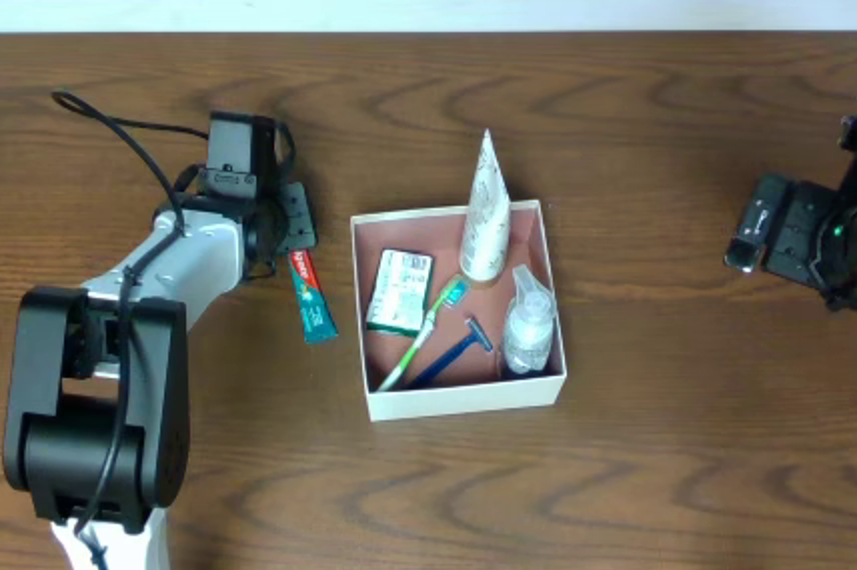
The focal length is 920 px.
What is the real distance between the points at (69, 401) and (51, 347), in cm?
3.9
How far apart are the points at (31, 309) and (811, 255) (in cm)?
49.9
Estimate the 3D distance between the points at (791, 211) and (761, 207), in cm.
2.5
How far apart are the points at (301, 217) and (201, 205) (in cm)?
18.4
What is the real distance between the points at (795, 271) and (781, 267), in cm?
1.0
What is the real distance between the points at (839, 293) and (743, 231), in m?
0.075
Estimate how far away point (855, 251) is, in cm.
54.7
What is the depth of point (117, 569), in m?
0.585
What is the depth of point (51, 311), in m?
0.530
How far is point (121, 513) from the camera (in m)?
0.544
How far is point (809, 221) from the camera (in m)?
0.614
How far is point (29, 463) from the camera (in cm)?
53.2
